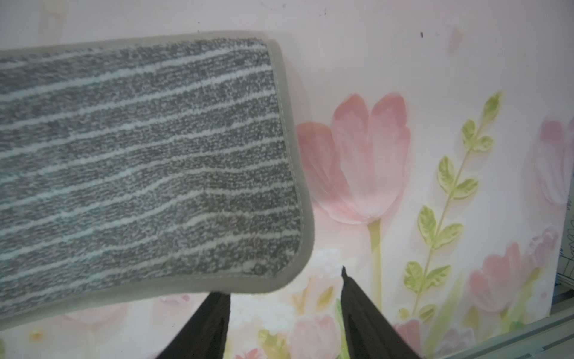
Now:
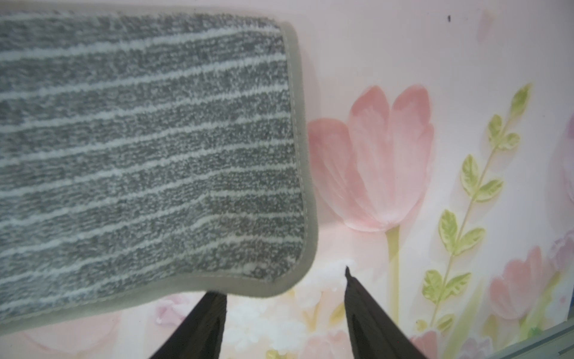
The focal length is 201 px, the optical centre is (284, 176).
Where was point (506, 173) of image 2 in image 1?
[481, 173]
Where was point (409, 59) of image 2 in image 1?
[386, 71]
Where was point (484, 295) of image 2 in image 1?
[464, 287]
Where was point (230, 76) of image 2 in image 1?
[225, 87]
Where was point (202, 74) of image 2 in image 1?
[201, 88]
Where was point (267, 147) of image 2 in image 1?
[260, 146]
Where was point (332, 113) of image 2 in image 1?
[316, 117]
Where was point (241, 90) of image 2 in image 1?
[235, 98]
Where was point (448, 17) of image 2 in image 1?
[421, 34]
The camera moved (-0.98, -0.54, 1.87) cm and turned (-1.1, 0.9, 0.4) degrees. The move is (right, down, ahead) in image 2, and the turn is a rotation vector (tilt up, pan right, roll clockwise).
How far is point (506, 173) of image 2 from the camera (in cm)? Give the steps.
Same point in image 1: (481, 173)
Lens distortion: small
With the camera's turn undone = (481, 173) rotated by (1.1, -0.9, -0.4) degrees = (475, 168)
Shift in x = 475 − 506 = -31 px
Pixels from centre = 475 − 284 = 191 px
Depth = (focal length × move right − pixels from centre × move ahead) ÷ shift = (201 × (-0.98) − 191 × 1.87) ÷ (-31) = (-196.98 − 357.17) ÷ (-31) = -554.15 ÷ (-31) = 17.9 cm
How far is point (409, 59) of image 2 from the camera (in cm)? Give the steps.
Same point in image 1: (386, 71)
Lens distortion: small, but non-square pixels can throw off triangulation
Depth by eye ≈ 13.9 cm
